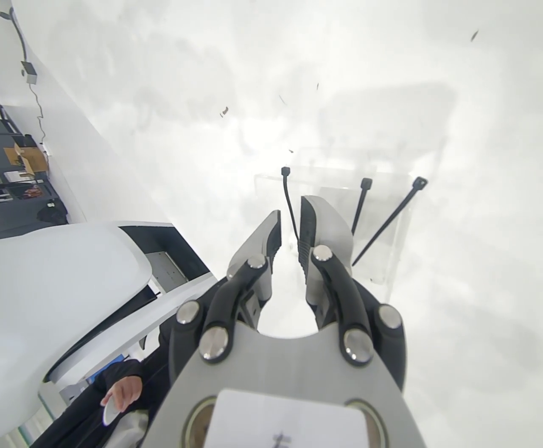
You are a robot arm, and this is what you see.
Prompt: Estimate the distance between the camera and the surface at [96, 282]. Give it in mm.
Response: about 278 millimetres

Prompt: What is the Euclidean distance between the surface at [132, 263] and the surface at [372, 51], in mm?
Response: about 410 millimetres

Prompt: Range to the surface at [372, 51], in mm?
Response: about 106 millimetres

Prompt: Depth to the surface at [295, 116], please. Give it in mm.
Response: about 139 millimetres

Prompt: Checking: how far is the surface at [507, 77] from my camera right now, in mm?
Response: about 85 millimetres

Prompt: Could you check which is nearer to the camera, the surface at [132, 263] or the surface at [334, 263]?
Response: the surface at [334, 263]

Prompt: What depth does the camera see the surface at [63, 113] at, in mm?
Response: about 2078 millimetres

